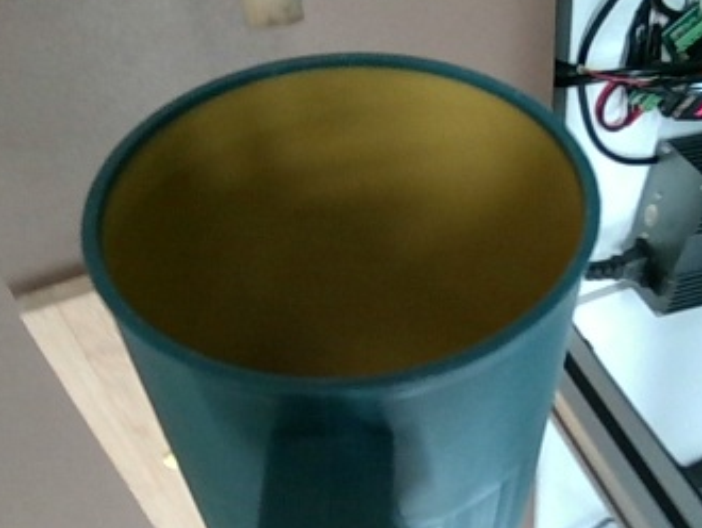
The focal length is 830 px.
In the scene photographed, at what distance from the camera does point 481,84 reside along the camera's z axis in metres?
0.152

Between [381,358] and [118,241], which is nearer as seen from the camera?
[118,241]

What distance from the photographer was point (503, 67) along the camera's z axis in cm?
47.0

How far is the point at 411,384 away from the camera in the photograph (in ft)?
0.343

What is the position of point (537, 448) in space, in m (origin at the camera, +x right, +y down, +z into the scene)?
(0.033, 0.033, 0.142)

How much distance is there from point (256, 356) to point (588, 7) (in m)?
0.369

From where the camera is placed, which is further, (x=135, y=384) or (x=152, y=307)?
(x=135, y=384)

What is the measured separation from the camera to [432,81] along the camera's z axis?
156 millimetres

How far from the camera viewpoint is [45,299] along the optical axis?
1.490 ft

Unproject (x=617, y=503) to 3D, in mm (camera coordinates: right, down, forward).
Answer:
(159, 142, 471)

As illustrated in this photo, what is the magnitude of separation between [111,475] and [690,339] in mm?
500

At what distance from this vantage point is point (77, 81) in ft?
1.310

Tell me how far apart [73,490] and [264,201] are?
0.472 meters

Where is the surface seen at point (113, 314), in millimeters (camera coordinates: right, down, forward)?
(-33, 7, 117)

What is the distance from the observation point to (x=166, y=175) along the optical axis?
0.148m

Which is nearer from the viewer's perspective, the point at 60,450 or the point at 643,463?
the point at 643,463

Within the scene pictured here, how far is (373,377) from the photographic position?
105 millimetres

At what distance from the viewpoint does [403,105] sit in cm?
16.0

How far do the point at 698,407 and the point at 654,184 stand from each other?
0.342 metres

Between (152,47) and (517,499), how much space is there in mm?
316

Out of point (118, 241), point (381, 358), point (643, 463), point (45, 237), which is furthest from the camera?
point (643, 463)

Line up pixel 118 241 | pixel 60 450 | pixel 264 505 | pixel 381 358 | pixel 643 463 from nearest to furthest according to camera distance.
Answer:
1. pixel 264 505
2. pixel 118 241
3. pixel 381 358
4. pixel 643 463
5. pixel 60 450
